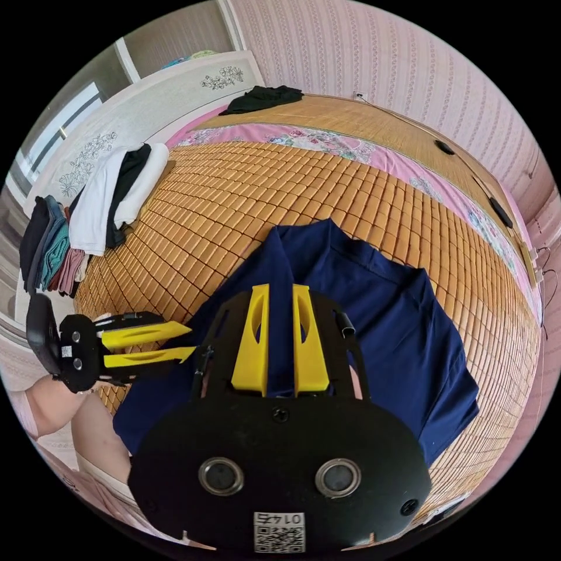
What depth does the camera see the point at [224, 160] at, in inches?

Around 13.3 in.

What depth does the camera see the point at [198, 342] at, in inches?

Around 7.6 in.

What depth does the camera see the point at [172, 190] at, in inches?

Around 12.8 in.

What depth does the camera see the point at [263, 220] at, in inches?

Around 9.8 in.

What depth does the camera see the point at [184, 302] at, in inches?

Around 8.5 in.

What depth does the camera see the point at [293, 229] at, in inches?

Around 8.6 in.

